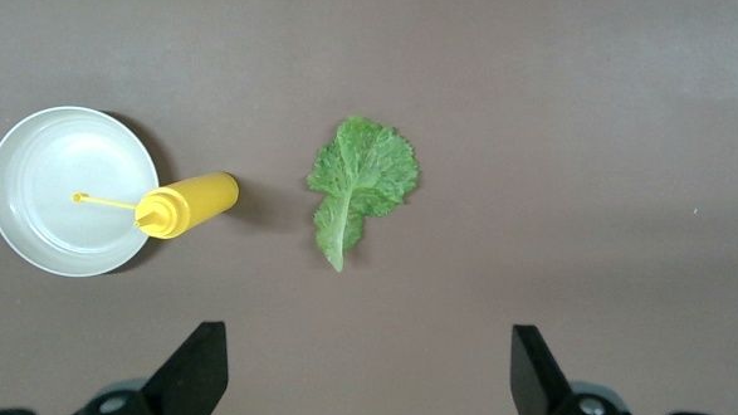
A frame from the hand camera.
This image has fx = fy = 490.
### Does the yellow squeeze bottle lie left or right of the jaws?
left

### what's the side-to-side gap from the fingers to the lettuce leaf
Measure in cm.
2.9 left

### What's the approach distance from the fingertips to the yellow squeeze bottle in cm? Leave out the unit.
26.5

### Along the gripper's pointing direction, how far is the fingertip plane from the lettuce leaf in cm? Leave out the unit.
39.8

